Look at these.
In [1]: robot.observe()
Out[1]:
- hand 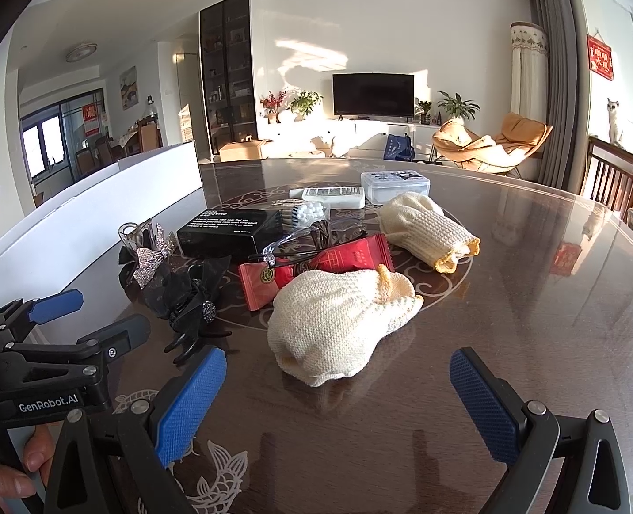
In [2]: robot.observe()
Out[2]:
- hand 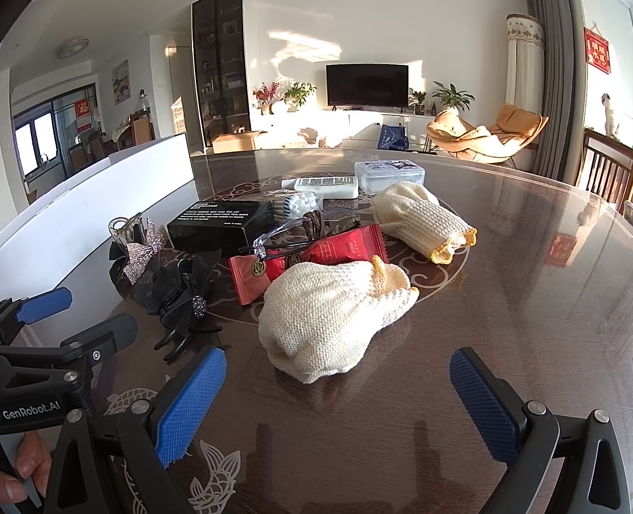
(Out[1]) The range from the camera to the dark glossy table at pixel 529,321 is 16.3 cm.
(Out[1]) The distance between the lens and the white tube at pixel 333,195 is 37.8 cm.
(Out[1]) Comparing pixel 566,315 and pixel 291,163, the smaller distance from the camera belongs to pixel 566,315.
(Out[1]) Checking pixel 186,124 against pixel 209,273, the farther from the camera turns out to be pixel 186,124.
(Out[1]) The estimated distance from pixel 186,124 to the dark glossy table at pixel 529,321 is 512.9 cm.
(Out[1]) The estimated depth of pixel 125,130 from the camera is 392.3 cm.
